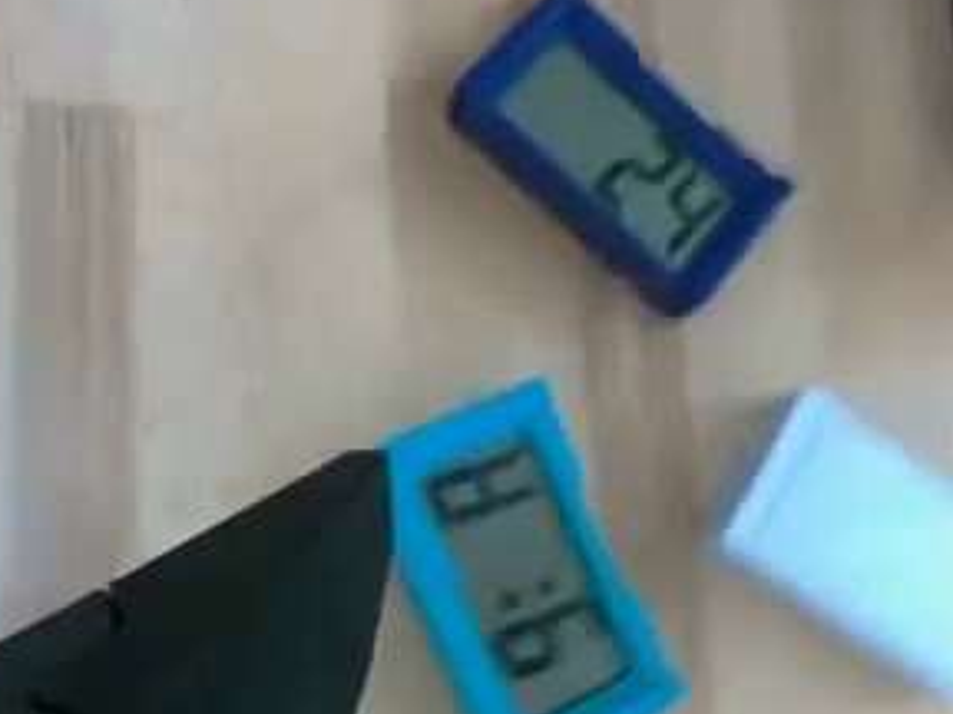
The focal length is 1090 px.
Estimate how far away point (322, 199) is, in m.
0.199
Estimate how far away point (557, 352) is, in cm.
20.9
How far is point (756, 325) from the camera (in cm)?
22.4
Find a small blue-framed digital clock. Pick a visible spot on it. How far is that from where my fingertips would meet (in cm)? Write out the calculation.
Where the fingertips would meet: at (738, 511), depth ≈ 10.9 cm
Small blue-framed digital clock: at (541, 626), depth ≈ 18.6 cm
Forward = object depth - fingertip depth = 18.6 - 10.9 = 7.7 cm
Right of the fingertips ≈ -2.6 cm
Down from the fingertips ≈ 3.3 cm
Distance = √(forward² + right² + down²) = √(7.7² + (-2.6)² + 3.3²) = 8.8 cm
